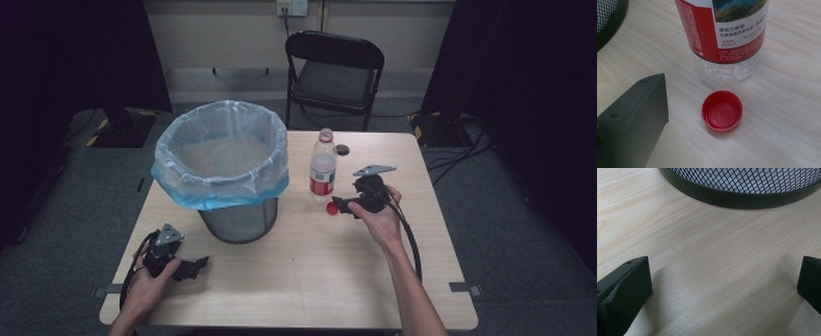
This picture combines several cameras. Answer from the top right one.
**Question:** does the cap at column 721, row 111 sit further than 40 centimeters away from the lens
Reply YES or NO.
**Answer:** NO

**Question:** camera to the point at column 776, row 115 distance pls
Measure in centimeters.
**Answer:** about 17.4 centimeters

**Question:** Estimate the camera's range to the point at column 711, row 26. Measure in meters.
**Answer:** about 0.133 meters

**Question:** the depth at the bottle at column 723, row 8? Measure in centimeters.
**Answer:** about 12.0 centimeters

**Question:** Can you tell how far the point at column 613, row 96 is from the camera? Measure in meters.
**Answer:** about 0.203 meters

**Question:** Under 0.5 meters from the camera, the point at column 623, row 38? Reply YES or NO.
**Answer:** YES

